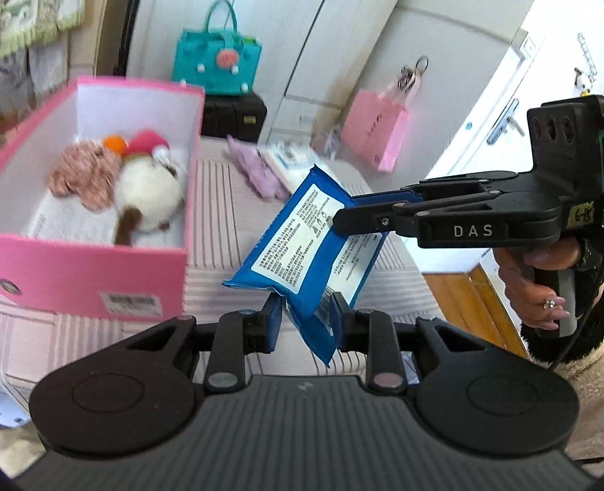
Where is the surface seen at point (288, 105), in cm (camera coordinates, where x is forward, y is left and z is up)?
(123.1, 7.0, 59.8)

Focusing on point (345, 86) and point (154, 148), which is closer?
point (154, 148)

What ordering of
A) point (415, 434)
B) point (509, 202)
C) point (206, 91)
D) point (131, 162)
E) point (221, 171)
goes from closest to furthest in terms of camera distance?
point (415, 434) → point (509, 202) → point (131, 162) → point (221, 171) → point (206, 91)

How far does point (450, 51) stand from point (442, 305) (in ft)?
4.10

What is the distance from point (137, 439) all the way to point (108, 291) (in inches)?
6.94

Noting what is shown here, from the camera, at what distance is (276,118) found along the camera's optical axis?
4.153ft

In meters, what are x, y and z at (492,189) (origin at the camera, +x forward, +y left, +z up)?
(0.162, -0.131, 0.031)

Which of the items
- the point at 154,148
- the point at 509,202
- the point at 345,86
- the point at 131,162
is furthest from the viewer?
the point at 345,86

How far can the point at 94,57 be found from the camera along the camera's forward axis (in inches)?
29.02

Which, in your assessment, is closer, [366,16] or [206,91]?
[206,91]

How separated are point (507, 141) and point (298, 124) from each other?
3.215 feet

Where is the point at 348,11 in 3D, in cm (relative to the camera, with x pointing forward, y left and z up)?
(93.0, -19.5, 95.7)

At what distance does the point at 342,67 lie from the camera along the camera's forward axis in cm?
115.9

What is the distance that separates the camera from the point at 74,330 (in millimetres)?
178

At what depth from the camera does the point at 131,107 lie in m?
0.32

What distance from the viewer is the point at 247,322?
0.349 feet

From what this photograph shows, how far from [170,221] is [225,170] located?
0.14m

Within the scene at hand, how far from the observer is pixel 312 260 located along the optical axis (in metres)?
0.18

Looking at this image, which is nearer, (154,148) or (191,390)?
(191,390)

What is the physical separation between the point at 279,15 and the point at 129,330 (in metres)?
1.15

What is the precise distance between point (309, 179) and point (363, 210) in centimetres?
5.2

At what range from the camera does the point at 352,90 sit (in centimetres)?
128.1

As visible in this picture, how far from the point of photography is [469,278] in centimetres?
167.0
